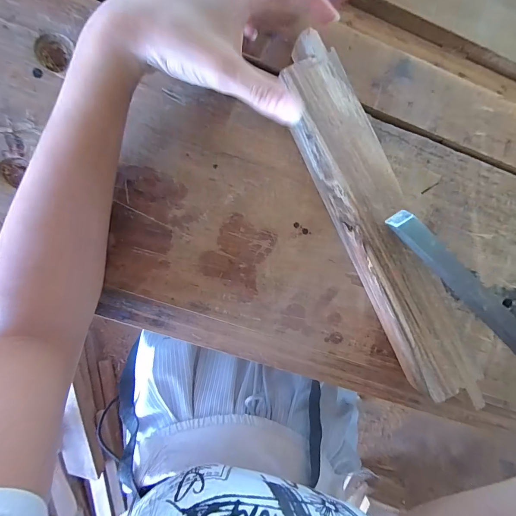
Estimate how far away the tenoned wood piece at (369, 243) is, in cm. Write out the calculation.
Edge pixels: (302, 33), (476, 408)
Actual size ≈ 33.0 cm
Apparent size = √((476 − 302)² + (408 − 33)²) = 413 px
Focal length ≈ 300 px
Distance = focal length × actual size / apparent size = 300 × 33.0 / 413 = 24.0 cm
